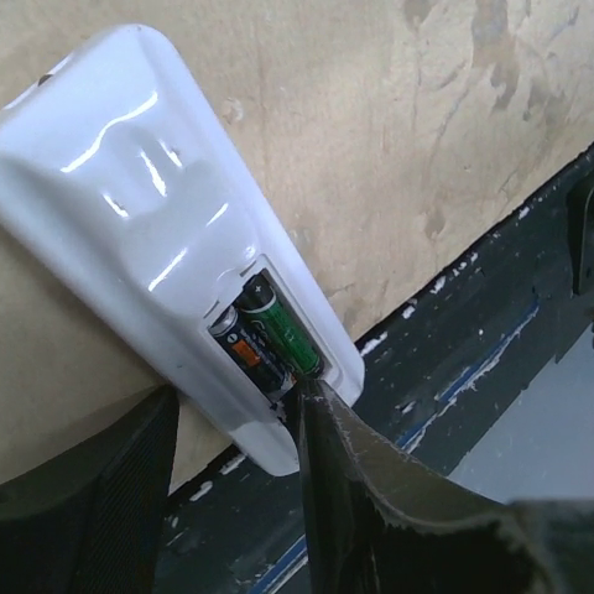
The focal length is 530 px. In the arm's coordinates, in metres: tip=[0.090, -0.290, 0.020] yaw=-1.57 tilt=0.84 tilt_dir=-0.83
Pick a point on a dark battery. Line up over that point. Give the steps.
Dark battery: at (246, 347)
Spot straight below the gripper: (243, 388)
Error right in the image ≈ -0.002 m
Error up in the image ≈ 0.015 m
Image right, in the arm's axes = (cos(yaw), sin(yaw)) = (cos(-1.57), sin(-1.57)) = (0.001, -1.000)
Image up, in the arm's axes = (-sin(yaw), cos(yaw)) = (1.000, 0.001)
Move = error right × image right + error up × image up = -0.002 × (0.001, -1.000) + 0.015 × (1.000, 0.001) = (0.015, 0.002) m
New position = tip + move = (0.090, -0.290) + (0.015, 0.002) = (0.105, -0.288) m
Distance to move = √(0.015² + 0.002²) = 0.015 m
Lined up already (within 0.02 m)? 0.015 < 0.02, so yes
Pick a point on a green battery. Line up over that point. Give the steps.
Green battery: at (258, 303)
Spot straight below the gripper: (243, 388)
Error right in the image ≈ 0.000 m
Error up in the image ≈ 0.027 m
Image right, in the arm's axes = (cos(yaw), sin(yaw)) = (cos(-1.57), sin(-1.57)) = (0.001, -1.000)
Image up, in the arm's axes = (-sin(yaw), cos(yaw)) = (1.000, 0.001)
Move = error right × image right + error up × image up = 0.000 × (0.001, -1.000) + 0.027 × (1.000, 0.001) = (0.027, 0.000) m
New position = tip + move = (0.090, -0.290) + (0.027, 0.000) = (0.117, -0.290) m
Distance to move = √(0.027² + 0.000²) = 0.027 m
Lined up already (within 0.02 m)? 0.027 ≥ 0.02, so no
